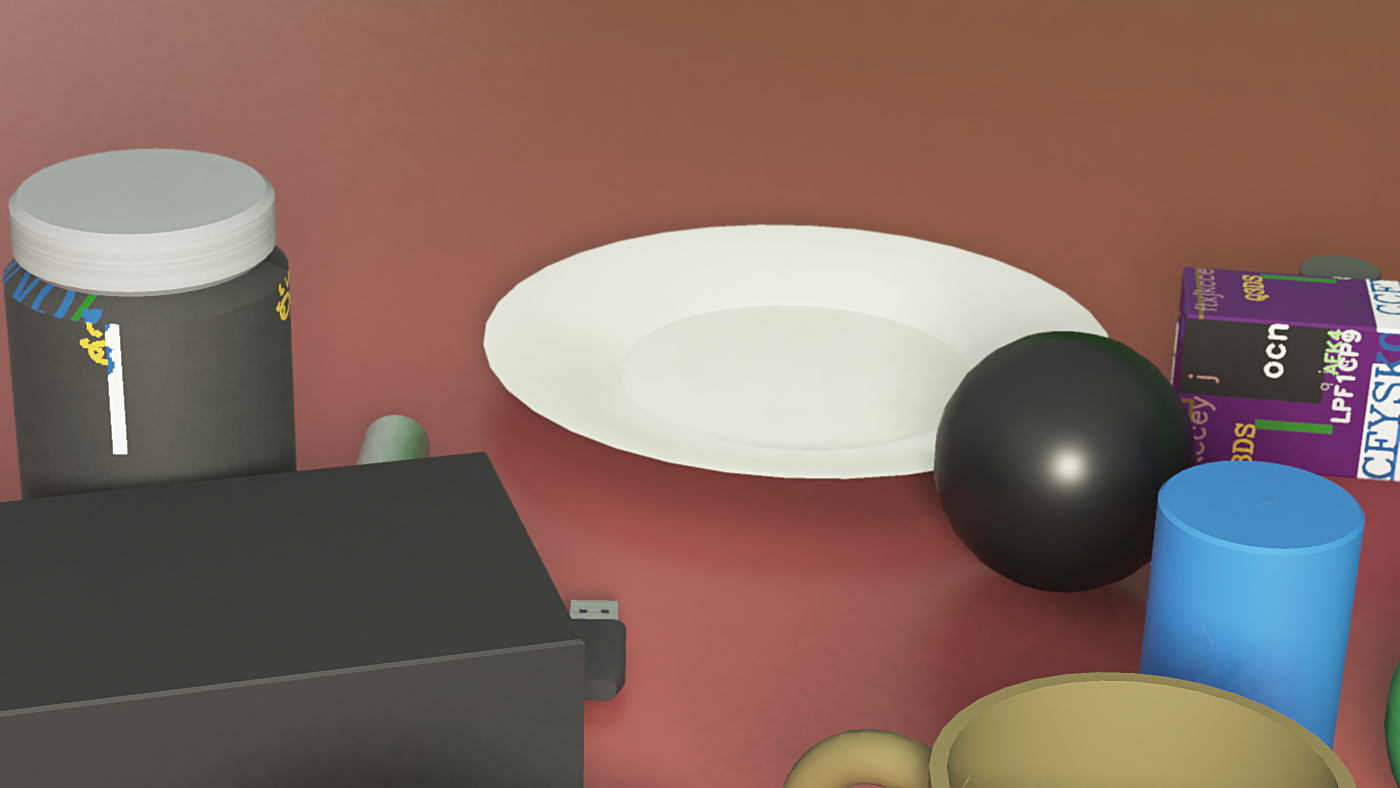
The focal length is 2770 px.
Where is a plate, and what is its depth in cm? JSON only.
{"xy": [766, 345], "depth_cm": 83.5}
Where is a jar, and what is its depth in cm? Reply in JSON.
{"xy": [147, 324], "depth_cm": 62.2}
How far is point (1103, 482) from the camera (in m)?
0.668
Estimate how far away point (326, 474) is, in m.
0.633
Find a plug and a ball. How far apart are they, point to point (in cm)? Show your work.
Plug: pixel (601, 647), depth ≈ 65.9 cm
Ball: pixel (1060, 459), depth ≈ 66.8 cm
Difference across the image ≈ 11.9 cm
Depth difference = 66.8 − 65.9 = 0.9 cm
Distance = √(difference across the image² + depth difference²) = √(11.9² + 0.9²) = 11.9 cm
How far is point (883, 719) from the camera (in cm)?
64.8
